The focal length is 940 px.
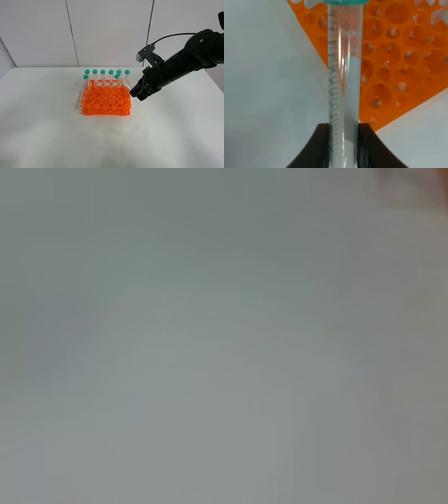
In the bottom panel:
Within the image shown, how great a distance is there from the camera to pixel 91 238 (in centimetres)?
40.6

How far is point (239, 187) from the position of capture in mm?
431

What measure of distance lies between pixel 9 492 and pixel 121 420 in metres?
0.049

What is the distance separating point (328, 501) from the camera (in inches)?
13.81

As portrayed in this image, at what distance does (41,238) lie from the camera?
0.403 metres

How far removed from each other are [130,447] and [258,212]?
131 millimetres

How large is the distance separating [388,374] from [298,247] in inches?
2.77

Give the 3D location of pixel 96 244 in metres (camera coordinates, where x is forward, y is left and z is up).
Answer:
(0.404, 0.055, 0.040)

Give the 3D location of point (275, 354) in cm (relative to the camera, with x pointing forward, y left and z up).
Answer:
(38.3, -2.1, -0.7)

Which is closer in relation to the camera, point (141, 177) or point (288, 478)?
point (288, 478)

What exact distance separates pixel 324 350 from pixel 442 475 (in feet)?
0.215

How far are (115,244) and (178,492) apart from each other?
11.7 cm

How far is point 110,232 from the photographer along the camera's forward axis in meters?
0.409

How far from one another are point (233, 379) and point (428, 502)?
0.278 feet

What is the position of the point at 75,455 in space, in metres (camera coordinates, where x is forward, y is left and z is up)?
(0.350, 0.055, -0.044)

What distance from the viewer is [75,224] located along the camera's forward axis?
410mm

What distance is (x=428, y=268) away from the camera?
16.40 inches

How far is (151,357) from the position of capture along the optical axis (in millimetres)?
376

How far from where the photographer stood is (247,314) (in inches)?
15.47

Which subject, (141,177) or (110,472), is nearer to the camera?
(110,472)
